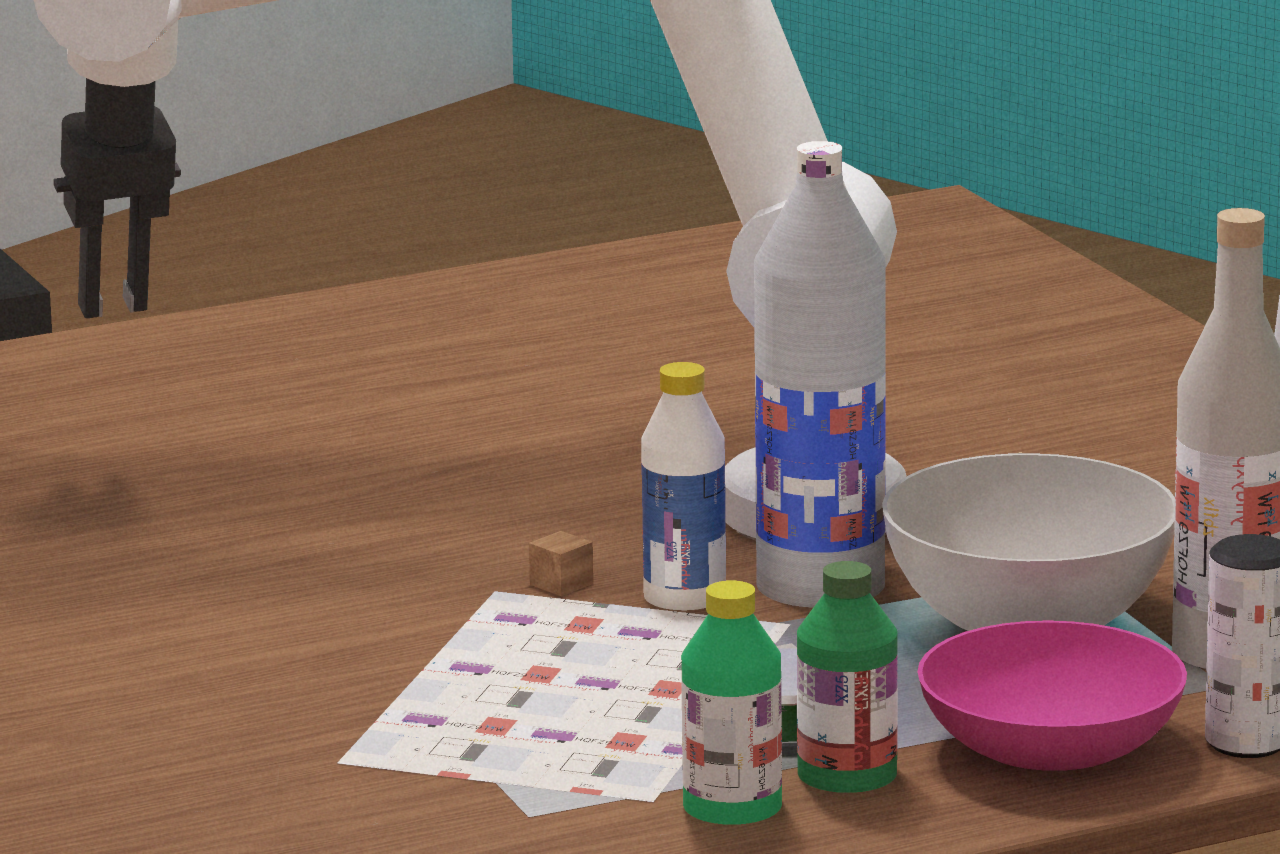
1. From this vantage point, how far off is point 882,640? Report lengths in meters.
3.29 m
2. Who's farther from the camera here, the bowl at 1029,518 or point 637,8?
Point 637,8
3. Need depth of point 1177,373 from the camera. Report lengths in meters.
4.02 m
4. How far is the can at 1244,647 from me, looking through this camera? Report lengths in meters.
3.33 m
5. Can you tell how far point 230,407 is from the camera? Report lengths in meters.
3.98 m
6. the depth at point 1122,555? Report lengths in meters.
3.47 m
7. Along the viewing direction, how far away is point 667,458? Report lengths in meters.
3.56 m
